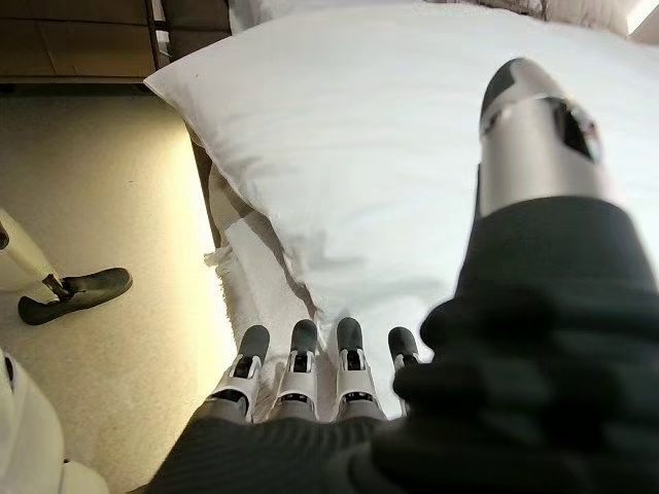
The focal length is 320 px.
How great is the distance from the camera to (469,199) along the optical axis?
1.086 feet

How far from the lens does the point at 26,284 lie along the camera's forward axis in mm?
564

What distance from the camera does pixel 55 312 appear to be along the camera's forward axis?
0.569 meters

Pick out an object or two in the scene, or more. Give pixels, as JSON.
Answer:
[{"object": "duvet", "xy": [392, 134]}]

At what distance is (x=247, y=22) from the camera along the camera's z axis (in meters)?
0.673

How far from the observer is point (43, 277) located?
1.867ft

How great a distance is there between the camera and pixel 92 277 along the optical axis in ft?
1.984
